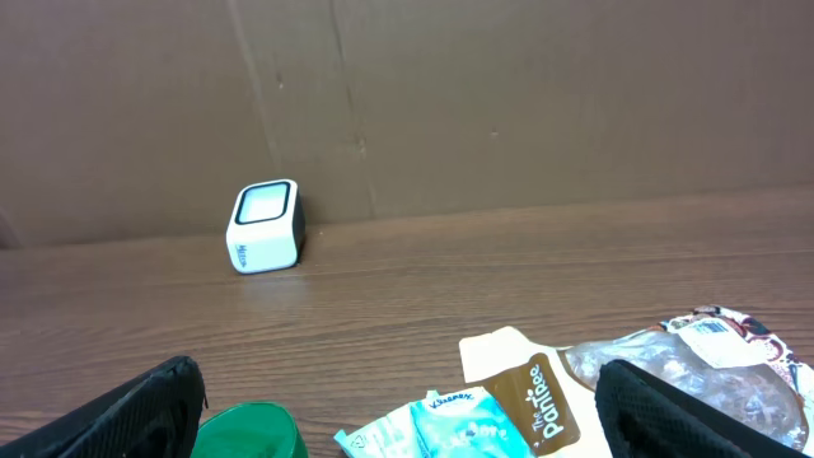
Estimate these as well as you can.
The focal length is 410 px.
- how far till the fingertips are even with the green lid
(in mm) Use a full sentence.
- The green lid lies ahead of the gripper tips, along the gripper axis, by 79 mm.
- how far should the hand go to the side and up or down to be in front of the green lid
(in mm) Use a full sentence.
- To center the green lid on the tool axis, the gripper moves 79 mm to the left and 115 mm down.
